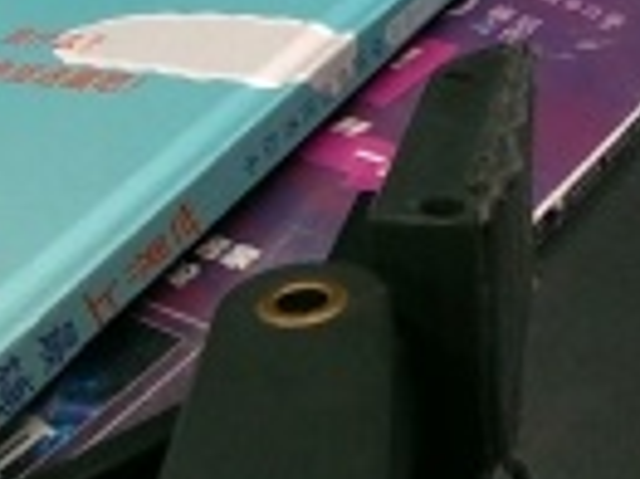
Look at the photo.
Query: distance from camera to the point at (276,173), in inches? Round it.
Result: Around 8 in.
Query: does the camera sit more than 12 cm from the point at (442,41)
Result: yes
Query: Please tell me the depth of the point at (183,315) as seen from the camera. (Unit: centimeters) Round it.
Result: That's 18 cm.
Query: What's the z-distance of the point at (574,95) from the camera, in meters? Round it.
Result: Close to 0.20 m.
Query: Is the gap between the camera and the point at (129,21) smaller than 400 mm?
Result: yes
